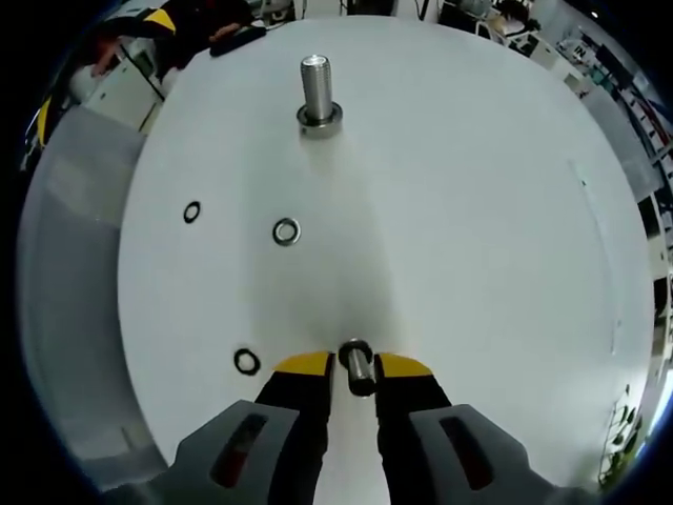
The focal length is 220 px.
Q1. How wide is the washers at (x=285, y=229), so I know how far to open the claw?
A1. ~2 cm

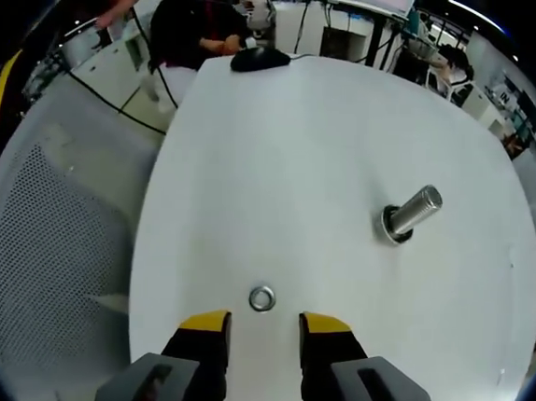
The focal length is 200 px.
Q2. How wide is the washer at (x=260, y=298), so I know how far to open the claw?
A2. ~2 cm

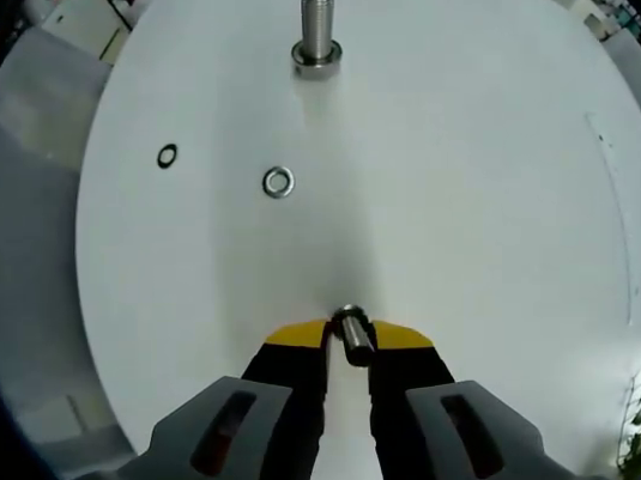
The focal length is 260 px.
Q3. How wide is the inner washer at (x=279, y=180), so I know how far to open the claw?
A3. ~2 cm

